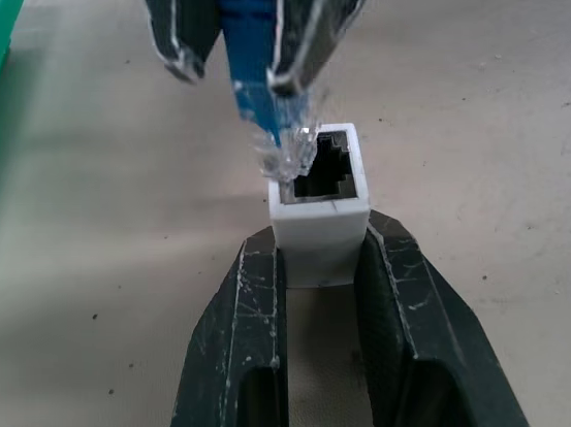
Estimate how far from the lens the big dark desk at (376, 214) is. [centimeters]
No big dark desk in view, so I can't say.

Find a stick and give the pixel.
I can't find the stick in this picture.

